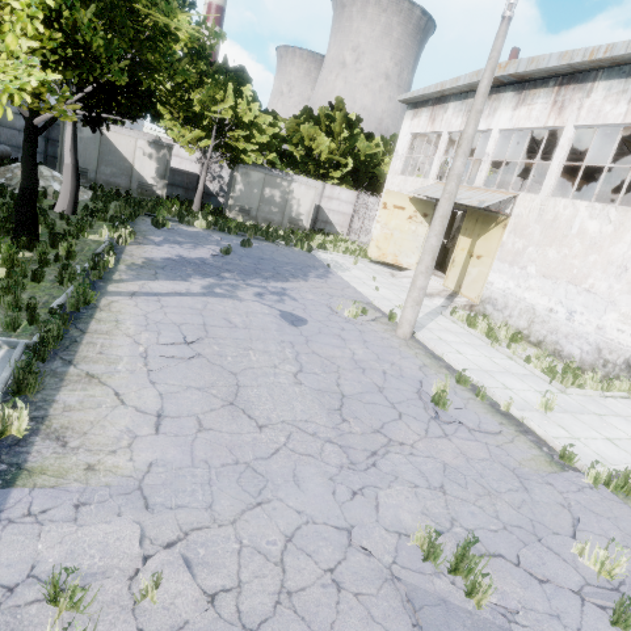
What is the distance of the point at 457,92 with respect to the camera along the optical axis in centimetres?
2159

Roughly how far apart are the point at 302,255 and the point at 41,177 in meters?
12.0

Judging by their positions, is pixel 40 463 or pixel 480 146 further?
pixel 480 146

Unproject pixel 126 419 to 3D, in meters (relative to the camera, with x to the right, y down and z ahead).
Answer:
(-2.47, 1.35, 5.74)

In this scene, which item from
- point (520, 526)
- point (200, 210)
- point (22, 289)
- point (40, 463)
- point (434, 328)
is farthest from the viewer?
point (200, 210)

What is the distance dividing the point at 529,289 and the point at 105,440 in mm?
15274

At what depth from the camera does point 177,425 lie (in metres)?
5.86

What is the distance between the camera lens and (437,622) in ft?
12.6

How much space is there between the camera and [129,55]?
10.6m

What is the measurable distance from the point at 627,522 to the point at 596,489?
70 centimetres

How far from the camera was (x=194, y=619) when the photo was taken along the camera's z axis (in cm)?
356

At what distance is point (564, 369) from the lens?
1266 cm

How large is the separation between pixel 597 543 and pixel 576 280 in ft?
37.0

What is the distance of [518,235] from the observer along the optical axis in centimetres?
1654

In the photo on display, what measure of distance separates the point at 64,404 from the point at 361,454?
13.4 ft

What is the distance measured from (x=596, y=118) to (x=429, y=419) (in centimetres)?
1320

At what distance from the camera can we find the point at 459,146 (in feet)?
35.0

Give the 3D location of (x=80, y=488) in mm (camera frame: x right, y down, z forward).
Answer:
(-2395, 1764, 4514)

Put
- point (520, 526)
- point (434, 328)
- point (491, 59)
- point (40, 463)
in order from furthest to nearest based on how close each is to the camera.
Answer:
point (434, 328)
point (491, 59)
point (520, 526)
point (40, 463)

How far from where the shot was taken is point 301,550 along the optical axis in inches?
174

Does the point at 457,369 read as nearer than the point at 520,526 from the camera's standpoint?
No

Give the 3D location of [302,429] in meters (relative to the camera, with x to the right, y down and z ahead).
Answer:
(-0.18, 1.72, 6.48)

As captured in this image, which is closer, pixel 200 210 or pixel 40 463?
pixel 40 463
